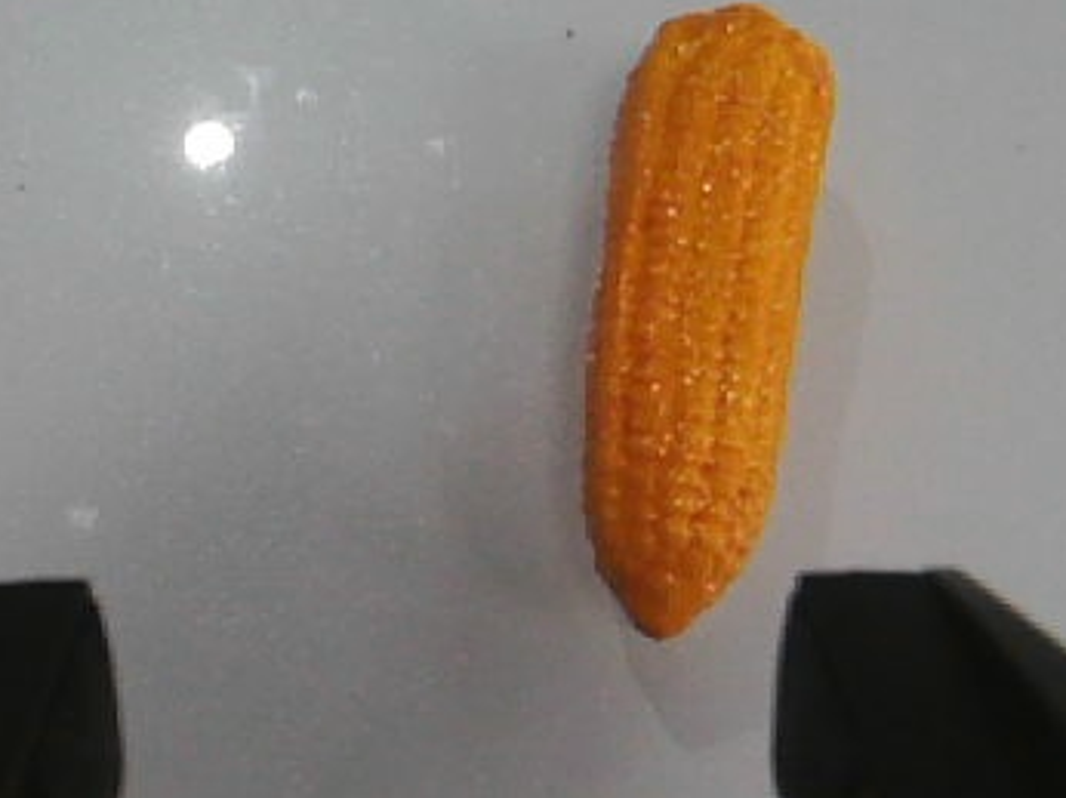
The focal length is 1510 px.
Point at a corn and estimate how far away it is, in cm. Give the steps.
Position in the image: (731, 100)
Endpoints: (645, 632), (741, 7)
Size in pixels = √((741 − 645)² + (632 − 7)²) = 632 px
Real size ≈ 13.4 cm
Distance from the camera = focal length × real size ÷ size in pixels = 1510 × 13.4 ÷ 632 = 32.0 cm
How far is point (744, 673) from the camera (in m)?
0.310
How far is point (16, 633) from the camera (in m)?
0.099
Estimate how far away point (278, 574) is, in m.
0.325
